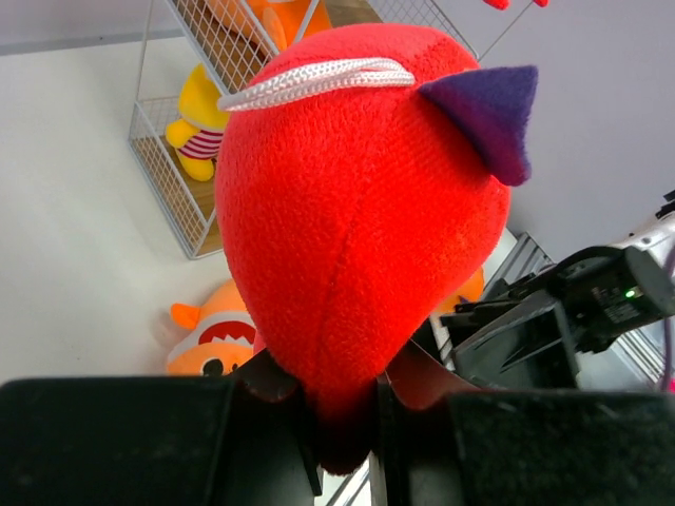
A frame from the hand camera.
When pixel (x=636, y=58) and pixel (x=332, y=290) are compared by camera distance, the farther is pixel (x=636, y=58).
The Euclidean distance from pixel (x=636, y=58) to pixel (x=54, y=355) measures 96.5 centimetres.
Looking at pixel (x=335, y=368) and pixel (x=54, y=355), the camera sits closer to pixel (x=335, y=368).
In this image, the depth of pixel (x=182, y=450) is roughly 3.1 centimetres.
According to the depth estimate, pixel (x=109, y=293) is 46.5 centimetres from the camera.
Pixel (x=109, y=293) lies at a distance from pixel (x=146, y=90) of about 33.6 centimetres.
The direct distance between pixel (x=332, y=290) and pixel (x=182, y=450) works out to 5.1 centimetres.
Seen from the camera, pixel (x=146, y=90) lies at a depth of 62.2 centimetres.
